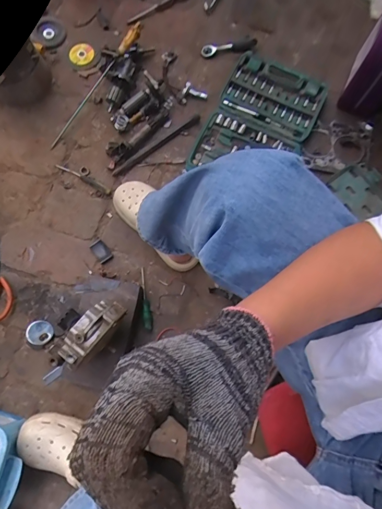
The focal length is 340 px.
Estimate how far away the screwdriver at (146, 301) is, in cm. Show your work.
Opposite edges: (143, 267), (149, 331)
True size across the view ≈ 14.7 cm
Size in the image = √((149 − 143)² + (331 − 267)²) = 64 px
Depth = focal length × true size / size in the image = 340 × 14.7 / 64 = 78.1 cm
